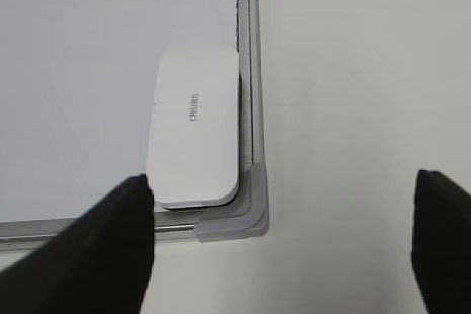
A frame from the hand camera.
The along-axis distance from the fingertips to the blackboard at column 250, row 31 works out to 32.0 cm.
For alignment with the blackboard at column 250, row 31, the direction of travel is left.
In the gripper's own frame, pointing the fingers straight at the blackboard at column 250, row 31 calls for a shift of 2.1 cm to the left and 4.8 cm down.
